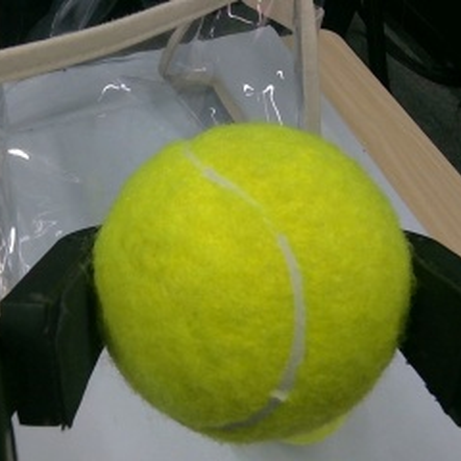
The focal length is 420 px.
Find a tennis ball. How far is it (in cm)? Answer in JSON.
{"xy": [252, 252], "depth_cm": 6.8}
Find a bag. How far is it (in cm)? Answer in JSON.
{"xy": [12, 127], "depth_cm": 39.0}
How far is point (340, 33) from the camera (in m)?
1.463
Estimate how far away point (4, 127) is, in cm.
38.6
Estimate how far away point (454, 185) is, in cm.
43.0
